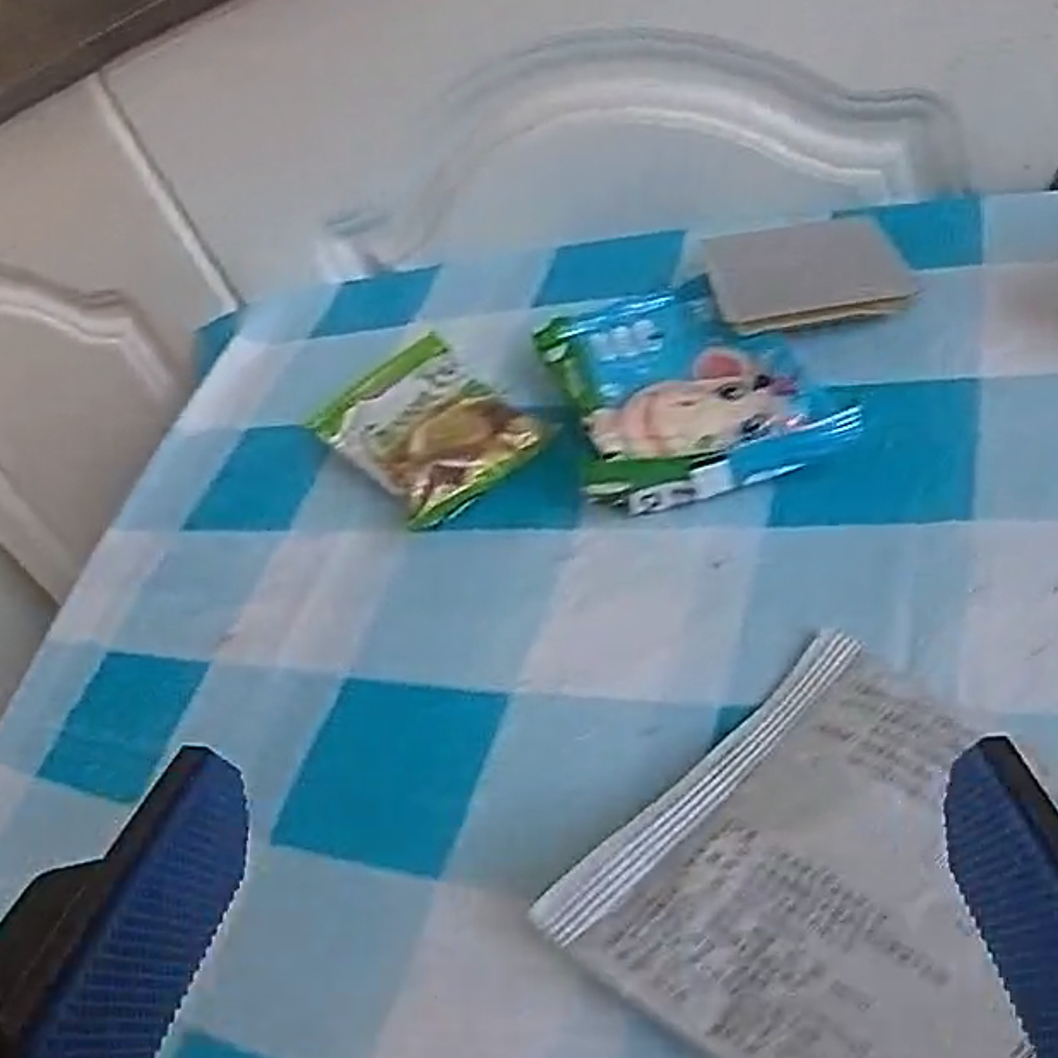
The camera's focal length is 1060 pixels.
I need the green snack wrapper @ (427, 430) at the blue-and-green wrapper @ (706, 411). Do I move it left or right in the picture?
right
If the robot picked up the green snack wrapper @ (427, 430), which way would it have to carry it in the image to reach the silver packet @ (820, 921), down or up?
down
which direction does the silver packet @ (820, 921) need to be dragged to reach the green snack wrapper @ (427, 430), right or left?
left
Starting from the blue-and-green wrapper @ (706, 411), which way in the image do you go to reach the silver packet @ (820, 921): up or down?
down
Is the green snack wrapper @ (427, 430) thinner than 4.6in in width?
yes
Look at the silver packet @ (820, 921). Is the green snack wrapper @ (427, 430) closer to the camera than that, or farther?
farther
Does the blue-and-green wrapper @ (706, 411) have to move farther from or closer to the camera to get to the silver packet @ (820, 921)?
closer
